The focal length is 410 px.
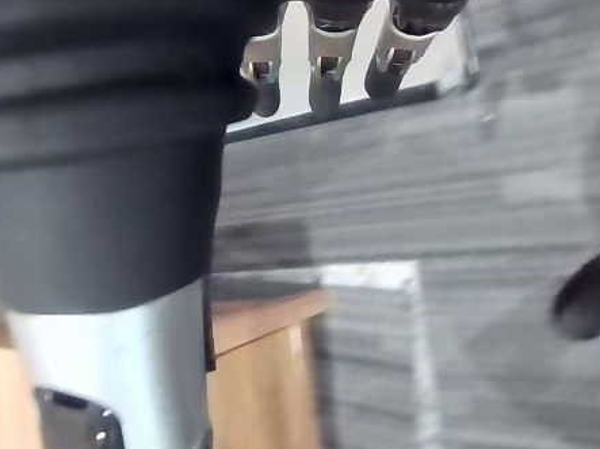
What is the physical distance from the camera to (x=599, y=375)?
563 mm

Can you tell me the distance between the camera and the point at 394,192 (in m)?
0.649

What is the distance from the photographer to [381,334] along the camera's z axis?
2.178 feet

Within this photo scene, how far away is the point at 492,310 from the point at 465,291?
4.2cm

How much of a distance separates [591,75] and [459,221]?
252mm

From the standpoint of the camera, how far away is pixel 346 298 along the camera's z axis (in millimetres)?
682

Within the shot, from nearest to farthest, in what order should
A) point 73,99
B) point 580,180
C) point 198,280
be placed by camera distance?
point 73,99, point 198,280, point 580,180

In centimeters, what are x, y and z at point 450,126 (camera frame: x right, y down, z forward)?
(22.1, -14.6, 61.7)

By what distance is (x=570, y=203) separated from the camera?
0.569m

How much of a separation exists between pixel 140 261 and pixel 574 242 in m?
0.636

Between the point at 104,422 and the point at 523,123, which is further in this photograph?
the point at 523,123

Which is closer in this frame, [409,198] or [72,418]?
[72,418]

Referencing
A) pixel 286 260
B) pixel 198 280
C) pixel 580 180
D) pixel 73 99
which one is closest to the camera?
pixel 73 99

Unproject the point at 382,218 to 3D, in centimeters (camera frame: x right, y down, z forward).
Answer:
(12.9, -1.1, 65.8)

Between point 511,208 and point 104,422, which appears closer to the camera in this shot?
point 104,422

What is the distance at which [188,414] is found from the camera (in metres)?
0.072

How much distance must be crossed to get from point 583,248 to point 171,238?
2.083 ft

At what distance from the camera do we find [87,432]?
6.7 centimetres

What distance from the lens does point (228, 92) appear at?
0.199ft

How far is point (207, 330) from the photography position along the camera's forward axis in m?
0.077

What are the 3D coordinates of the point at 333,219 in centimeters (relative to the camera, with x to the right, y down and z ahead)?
(5.5, -0.9, 68.8)

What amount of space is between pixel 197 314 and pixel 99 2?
49mm

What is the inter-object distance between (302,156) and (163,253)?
65.7 centimetres
